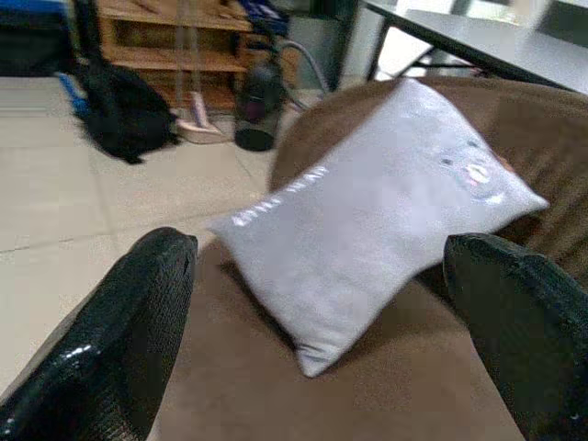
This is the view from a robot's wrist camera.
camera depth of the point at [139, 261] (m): 0.075
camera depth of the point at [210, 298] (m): 0.554
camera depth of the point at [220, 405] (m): 0.442
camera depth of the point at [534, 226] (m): 0.546
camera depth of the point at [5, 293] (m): 0.910
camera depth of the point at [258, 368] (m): 0.472
